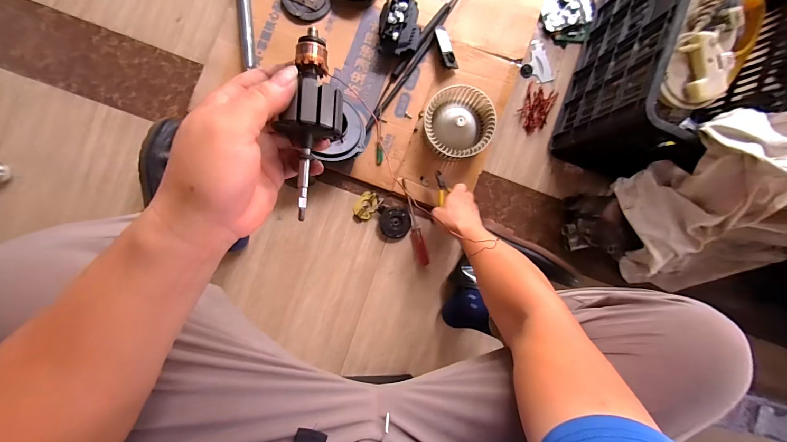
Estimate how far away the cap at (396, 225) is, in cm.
74.9
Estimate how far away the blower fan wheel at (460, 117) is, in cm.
71.8
